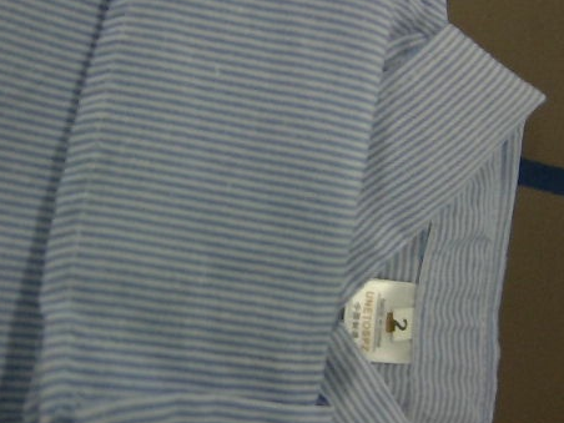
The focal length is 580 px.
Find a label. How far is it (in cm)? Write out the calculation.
Position in the image: (379, 315)
Endpoints: (378, 362), (381, 280)
Size in the image = √((381 - 378)² + (362 - 280)²) = 82 px
Real size ≈ 2.5 cm
Depth = focal length × real size / size in the image = 580 × 2.5 / 82 = 17.7 cm
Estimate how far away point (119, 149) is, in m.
0.14
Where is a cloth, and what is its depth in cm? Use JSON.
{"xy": [144, 106], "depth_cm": 14.6}
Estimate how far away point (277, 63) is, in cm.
15.7
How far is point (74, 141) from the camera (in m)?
0.14
